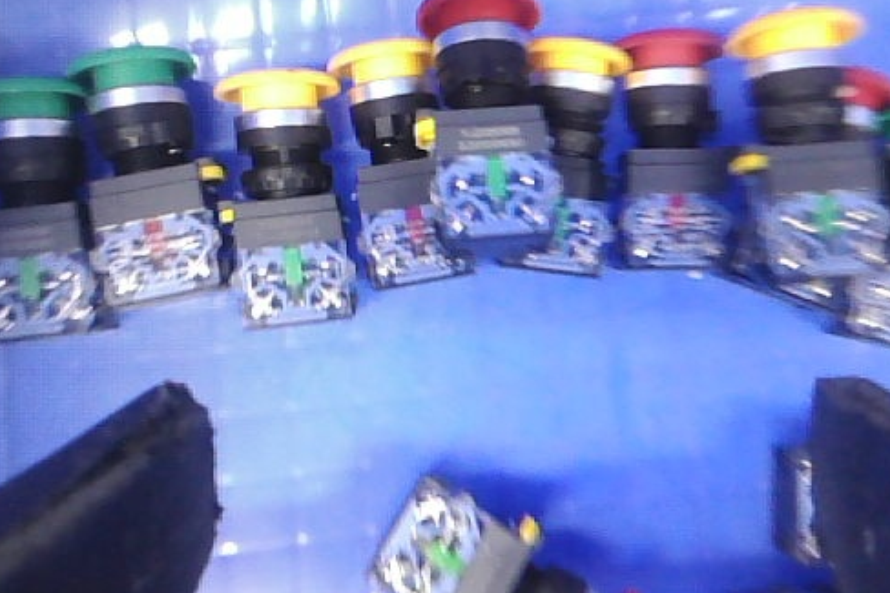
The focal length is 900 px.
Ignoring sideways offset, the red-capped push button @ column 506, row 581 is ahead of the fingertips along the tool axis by 11.2 centimeters.
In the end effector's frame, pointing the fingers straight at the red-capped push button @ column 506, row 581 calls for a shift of 0.2 centimeters right and 11.1 centimeters down.
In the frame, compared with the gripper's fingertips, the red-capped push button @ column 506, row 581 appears lower.
